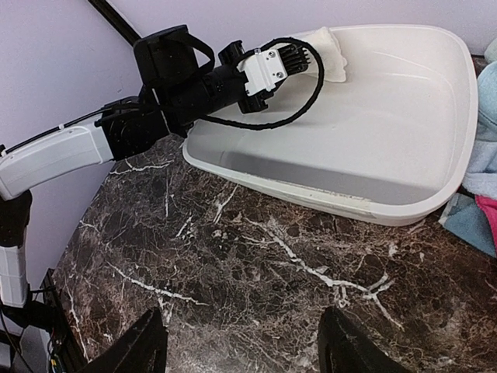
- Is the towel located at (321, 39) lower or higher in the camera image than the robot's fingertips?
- Higher.
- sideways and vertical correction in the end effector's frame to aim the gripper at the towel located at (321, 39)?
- Right by 109 mm, then up by 134 mm.
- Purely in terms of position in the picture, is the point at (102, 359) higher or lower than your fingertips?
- Lower.
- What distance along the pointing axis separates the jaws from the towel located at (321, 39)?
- About 311 mm.
